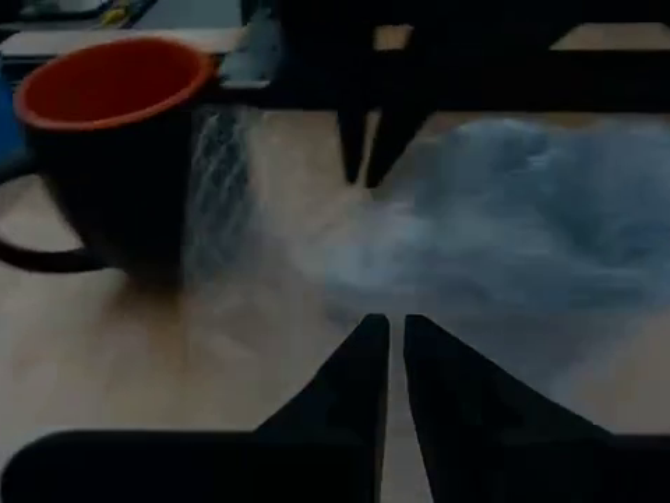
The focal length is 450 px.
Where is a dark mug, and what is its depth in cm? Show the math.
Pixel: (106, 99)
Endpoints: (61, 271), (100, 45)
Size in pixels = √((100 - 61)² + (271 - 45)²) = 229 px
Actual size ≈ 11.7 cm
Distance from the camera = focal length × actual size / size in pixels = 450 × 11.7 / 229 = 23.0 cm
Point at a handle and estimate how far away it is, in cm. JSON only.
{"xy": [73, 260], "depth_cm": 23.3}
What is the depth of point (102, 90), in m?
0.23
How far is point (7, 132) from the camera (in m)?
0.33
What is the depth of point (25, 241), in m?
0.29
